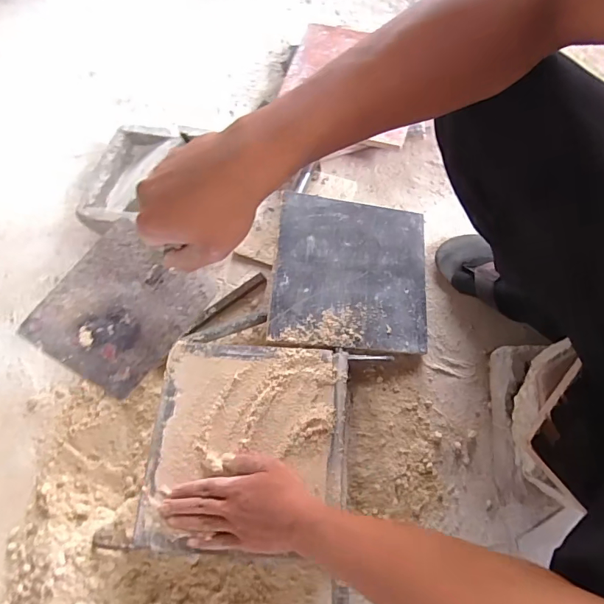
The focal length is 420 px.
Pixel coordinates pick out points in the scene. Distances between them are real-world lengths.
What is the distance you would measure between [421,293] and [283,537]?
15.78 inches

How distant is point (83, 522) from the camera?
0.629 meters

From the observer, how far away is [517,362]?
54.7cm

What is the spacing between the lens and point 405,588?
1.006ft

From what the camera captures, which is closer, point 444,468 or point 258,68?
point 444,468

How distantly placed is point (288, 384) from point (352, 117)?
36.6 cm

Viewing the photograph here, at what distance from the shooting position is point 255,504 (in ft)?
1.578

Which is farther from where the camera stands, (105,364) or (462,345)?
(462,345)

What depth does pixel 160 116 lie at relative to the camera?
831 mm

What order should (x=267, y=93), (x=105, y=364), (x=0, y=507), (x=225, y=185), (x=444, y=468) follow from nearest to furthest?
(x=225, y=185)
(x=105, y=364)
(x=444, y=468)
(x=0, y=507)
(x=267, y=93)

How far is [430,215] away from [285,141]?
1.695 ft

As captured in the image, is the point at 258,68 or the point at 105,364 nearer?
the point at 105,364

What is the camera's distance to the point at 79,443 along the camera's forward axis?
27.25 inches

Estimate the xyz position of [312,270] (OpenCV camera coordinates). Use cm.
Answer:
(2.1, -5.0, 65.1)

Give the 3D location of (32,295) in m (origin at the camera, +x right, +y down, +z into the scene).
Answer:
(-0.448, -0.015, 0.771)

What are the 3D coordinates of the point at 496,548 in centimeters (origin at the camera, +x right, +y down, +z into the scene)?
(27.2, 34.0, 57.8)

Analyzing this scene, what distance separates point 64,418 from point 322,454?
16.93 inches

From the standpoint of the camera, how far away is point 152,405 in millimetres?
689

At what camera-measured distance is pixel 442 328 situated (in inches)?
26.54

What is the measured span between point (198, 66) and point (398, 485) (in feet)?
2.818

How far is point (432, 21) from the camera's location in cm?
26.1

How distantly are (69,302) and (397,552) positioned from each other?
0.340 m

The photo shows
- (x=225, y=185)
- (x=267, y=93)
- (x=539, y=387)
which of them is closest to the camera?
(x=225, y=185)
